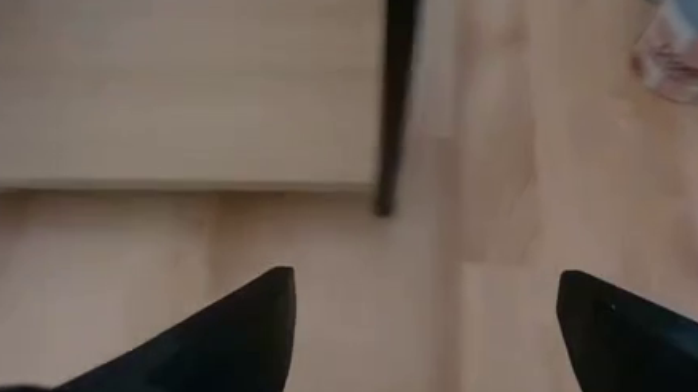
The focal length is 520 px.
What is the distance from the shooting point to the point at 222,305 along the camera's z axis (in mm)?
87

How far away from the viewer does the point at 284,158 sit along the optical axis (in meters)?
0.267

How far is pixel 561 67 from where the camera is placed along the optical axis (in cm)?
33.5

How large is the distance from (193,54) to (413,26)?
184mm

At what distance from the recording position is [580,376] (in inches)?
3.69

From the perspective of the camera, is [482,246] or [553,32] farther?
[553,32]

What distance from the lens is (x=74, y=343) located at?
280 mm

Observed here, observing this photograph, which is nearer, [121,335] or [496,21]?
[121,335]

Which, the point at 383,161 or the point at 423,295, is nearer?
the point at 383,161

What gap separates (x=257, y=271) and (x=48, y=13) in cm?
19.0

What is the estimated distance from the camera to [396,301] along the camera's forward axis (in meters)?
0.280

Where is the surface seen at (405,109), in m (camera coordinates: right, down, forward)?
(0.021, -0.031, 0.184)

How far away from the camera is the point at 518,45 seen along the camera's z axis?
0.343 metres

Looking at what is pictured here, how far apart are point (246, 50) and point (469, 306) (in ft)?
0.617

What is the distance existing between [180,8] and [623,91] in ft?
0.919

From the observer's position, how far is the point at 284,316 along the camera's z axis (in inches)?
3.81

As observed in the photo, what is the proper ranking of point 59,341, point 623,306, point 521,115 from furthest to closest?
point 521,115
point 59,341
point 623,306

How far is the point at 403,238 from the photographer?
0.294 meters

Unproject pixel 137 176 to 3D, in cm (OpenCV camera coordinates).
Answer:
(-10.5, -1.0, 26.7)

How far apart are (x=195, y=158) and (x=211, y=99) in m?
0.035

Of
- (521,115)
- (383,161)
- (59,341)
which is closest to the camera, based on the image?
(383,161)

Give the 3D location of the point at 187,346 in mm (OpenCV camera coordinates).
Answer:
(-22, 20, 71)

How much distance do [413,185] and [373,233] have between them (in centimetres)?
3.8
